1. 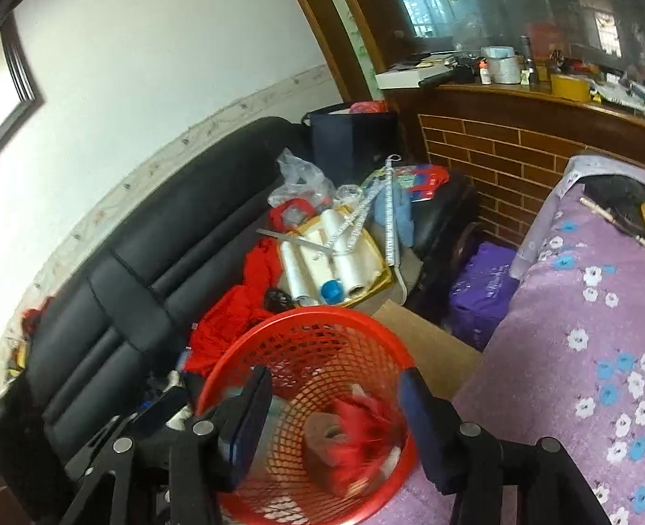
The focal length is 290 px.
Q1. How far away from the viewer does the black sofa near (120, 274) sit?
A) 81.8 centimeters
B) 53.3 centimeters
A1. A

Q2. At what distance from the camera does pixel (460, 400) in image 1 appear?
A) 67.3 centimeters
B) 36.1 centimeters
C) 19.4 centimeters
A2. C

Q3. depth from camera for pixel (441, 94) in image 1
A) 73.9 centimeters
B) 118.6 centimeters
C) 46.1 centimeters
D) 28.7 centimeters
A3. A

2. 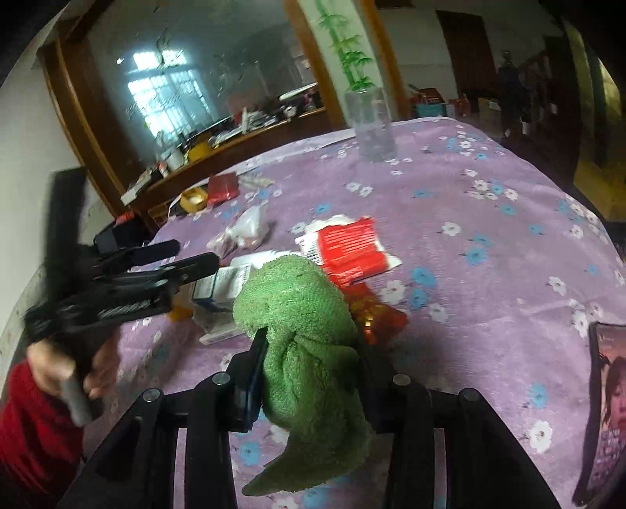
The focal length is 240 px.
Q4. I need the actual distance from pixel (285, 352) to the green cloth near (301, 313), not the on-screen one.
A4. 1.9 centimeters

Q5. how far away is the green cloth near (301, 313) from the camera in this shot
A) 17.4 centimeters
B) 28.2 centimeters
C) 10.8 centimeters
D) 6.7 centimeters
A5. C

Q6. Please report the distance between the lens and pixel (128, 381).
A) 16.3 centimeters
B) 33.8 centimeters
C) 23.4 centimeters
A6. C

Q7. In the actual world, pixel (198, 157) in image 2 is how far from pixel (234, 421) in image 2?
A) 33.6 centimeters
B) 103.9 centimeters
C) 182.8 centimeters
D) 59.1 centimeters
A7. B

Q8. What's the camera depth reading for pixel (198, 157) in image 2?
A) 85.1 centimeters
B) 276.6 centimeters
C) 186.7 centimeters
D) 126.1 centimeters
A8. A

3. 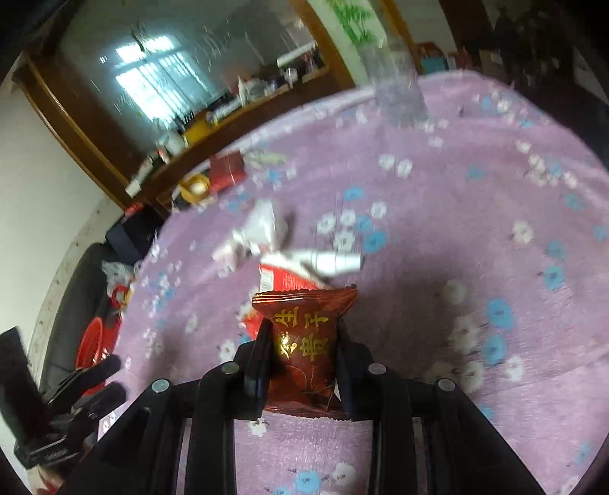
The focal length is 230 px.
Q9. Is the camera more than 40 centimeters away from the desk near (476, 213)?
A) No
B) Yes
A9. A

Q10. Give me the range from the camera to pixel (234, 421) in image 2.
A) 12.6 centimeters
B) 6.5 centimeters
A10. B

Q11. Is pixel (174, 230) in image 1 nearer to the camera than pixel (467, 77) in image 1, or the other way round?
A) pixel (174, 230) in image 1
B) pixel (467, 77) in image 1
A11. B

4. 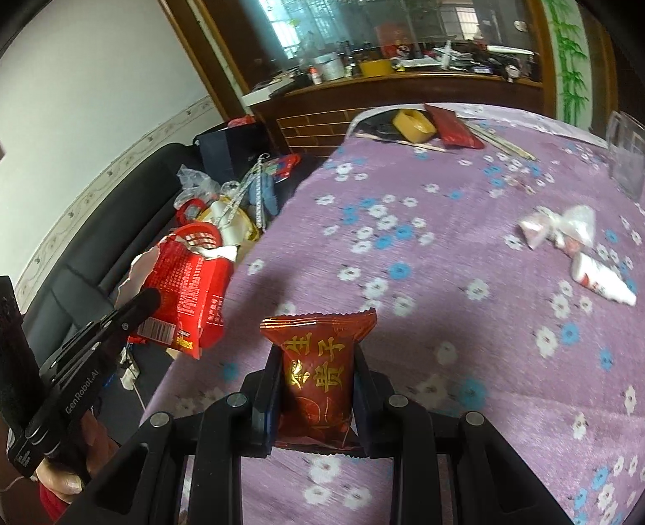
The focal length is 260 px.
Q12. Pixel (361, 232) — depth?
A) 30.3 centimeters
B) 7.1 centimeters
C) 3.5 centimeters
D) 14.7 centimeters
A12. A

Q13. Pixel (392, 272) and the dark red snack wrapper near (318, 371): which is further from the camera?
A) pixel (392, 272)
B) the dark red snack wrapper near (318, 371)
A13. A

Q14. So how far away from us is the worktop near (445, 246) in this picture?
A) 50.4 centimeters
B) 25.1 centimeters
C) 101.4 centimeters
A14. B

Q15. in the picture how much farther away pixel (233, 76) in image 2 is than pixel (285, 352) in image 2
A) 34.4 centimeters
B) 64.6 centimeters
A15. B

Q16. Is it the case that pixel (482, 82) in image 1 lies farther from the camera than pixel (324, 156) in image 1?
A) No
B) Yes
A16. A

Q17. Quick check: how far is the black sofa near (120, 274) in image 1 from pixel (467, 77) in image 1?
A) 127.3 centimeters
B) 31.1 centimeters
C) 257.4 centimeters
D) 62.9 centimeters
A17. A

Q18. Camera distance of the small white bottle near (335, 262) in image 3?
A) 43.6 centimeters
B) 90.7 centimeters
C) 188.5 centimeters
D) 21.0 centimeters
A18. D

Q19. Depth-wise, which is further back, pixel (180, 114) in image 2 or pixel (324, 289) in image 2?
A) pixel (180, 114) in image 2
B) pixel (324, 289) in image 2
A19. A

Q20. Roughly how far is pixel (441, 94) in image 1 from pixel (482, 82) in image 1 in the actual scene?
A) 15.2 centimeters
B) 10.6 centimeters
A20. A

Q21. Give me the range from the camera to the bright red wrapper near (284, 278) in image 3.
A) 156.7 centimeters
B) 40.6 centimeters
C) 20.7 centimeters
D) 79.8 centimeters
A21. C

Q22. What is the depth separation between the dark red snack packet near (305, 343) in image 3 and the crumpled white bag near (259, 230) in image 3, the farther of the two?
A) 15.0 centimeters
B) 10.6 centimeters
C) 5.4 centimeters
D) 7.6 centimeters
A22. A

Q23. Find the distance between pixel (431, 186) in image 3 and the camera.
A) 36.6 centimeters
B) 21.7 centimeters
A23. B

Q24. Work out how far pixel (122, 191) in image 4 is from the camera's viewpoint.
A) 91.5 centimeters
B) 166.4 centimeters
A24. A

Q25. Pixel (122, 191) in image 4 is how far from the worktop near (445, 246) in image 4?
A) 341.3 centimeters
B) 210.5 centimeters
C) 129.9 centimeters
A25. C

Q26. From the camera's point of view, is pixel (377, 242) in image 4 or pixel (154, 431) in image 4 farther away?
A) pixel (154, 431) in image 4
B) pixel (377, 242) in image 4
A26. B

